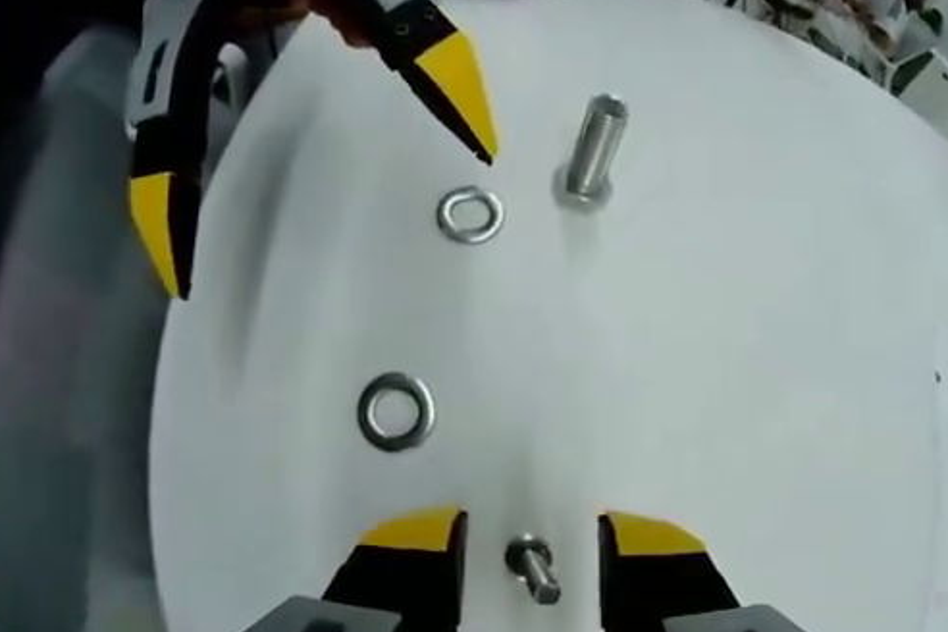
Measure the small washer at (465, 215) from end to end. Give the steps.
Physical size ≈ 3.5 cm
Edges: (438, 215), (503, 215)
Size in pixels = 503 - 438 = 65 px
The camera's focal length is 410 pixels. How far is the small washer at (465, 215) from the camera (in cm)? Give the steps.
Distance from the camera = focal length × physical size / size in pixels = 410 × 3.5 / 65 = 22.1 cm
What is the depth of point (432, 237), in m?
0.205
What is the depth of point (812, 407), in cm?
19.6
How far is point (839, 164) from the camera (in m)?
0.269
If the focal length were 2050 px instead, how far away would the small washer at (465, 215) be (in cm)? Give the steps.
Distance from the camera = focal length × physical size / size in pixels = 2050 × 3.5 / 65 = 110.4 cm
